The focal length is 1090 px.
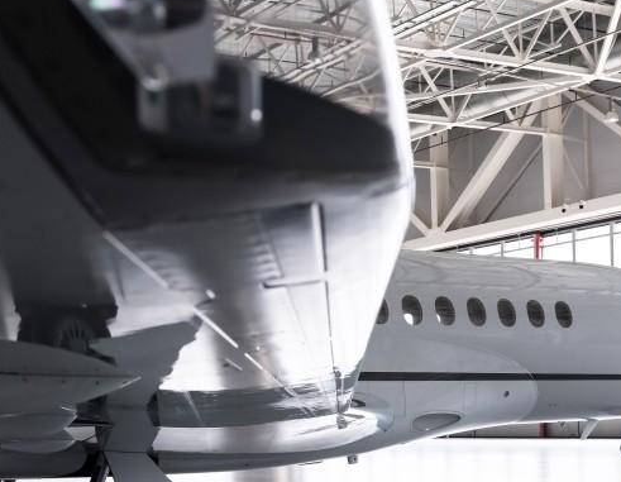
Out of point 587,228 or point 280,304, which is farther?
point 587,228

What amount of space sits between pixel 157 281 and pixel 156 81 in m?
1.28

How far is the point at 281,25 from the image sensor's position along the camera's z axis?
6.68ft

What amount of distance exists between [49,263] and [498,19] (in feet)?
72.2

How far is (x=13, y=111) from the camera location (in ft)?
5.71

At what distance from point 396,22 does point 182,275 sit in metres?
19.6

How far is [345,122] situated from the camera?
1965 millimetres

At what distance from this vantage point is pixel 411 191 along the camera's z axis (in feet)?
7.26

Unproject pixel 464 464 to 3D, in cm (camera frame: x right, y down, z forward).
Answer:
(306, 444, 2147)

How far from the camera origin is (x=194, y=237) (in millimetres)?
2314

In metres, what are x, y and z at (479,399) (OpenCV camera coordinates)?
(1.65, 1.54, 10.55)

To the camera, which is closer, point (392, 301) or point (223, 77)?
point (223, 77)

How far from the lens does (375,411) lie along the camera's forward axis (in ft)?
30.8

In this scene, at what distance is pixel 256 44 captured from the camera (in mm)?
2066

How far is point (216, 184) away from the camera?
1.93m

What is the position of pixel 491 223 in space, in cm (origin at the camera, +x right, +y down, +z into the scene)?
(586, -57, 3534)

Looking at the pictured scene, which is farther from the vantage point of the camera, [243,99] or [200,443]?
[200,443]

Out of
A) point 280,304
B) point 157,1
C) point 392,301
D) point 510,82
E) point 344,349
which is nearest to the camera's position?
point 157,1

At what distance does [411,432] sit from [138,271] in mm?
7348

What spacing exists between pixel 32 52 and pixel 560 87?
2676cm

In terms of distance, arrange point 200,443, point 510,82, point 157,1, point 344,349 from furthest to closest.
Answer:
1. point 510,82
2. point 200,443
3. point 344,349
4. point 157,1

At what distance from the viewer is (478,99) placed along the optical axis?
31017 mm

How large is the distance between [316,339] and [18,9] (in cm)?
241
